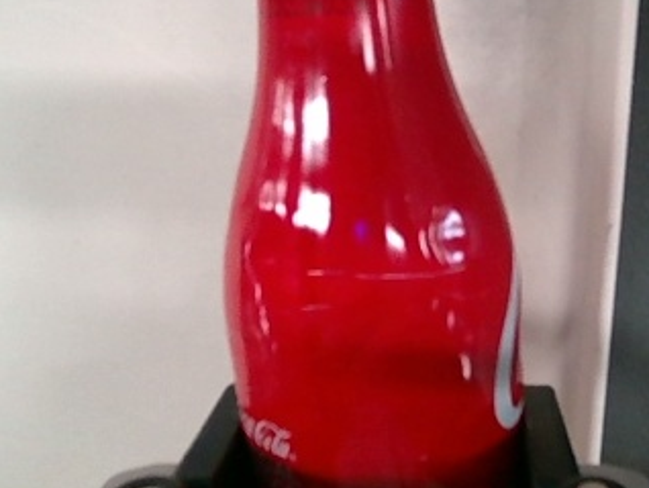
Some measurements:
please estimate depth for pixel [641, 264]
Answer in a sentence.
I'd say 0.190 meters.
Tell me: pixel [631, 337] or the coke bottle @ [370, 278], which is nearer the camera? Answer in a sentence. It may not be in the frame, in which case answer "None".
That would be the coke bottle @ [370, 278].
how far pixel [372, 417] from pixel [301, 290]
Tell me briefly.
Straight line: 0.021 meters.
